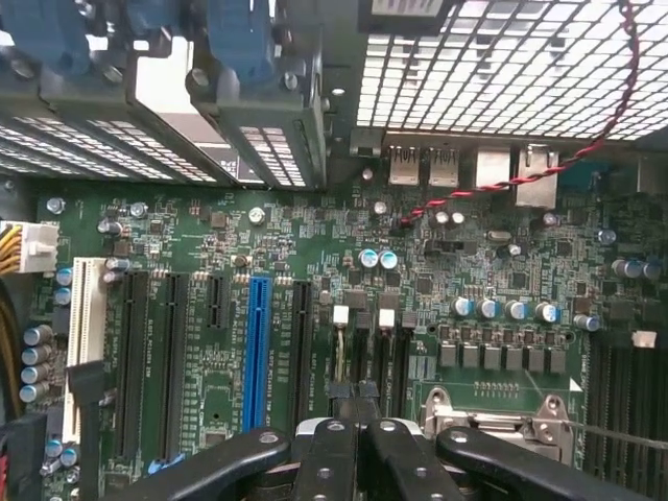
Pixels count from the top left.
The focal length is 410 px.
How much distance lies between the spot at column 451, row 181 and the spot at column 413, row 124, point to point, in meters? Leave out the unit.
0.038

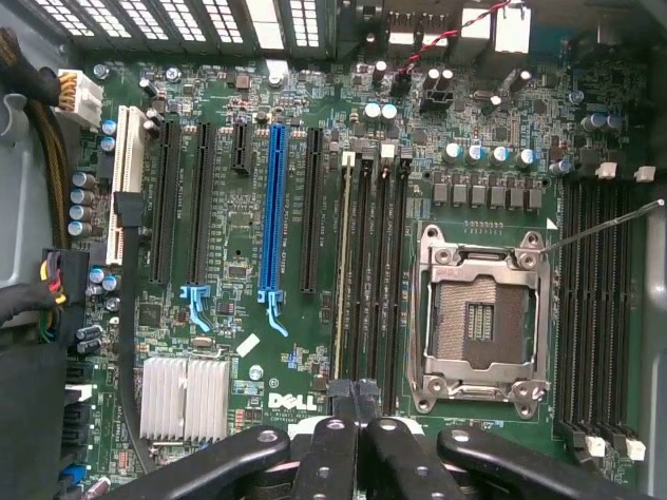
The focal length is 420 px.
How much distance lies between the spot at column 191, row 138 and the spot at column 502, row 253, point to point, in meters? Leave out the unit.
0.185

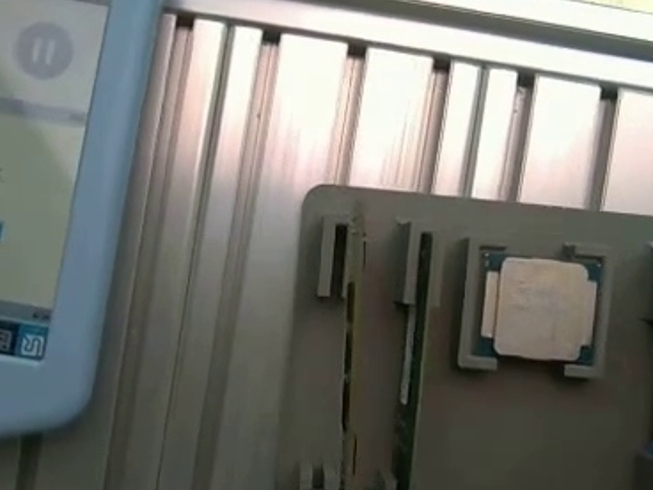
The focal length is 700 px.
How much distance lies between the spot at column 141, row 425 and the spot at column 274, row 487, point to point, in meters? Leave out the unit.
0.067

